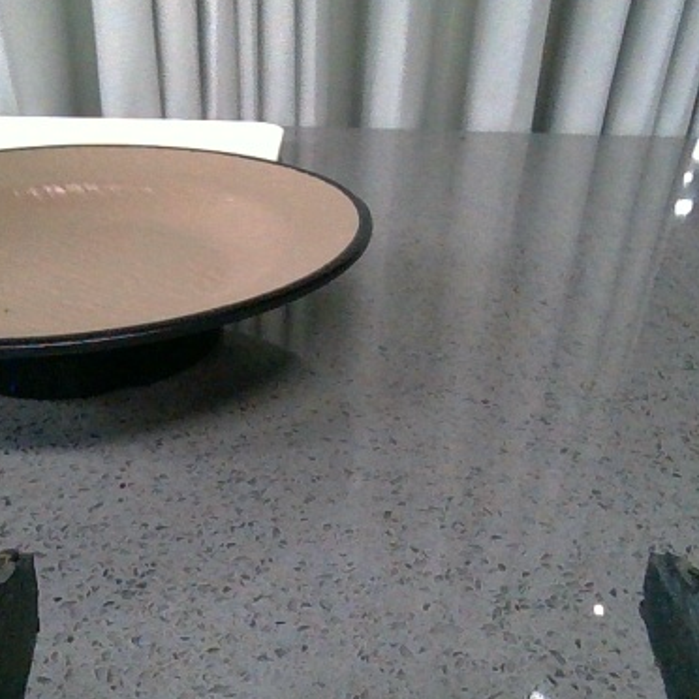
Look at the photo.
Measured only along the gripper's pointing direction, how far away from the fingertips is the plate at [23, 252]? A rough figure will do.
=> 24 centimeters
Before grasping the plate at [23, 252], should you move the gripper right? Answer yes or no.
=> No
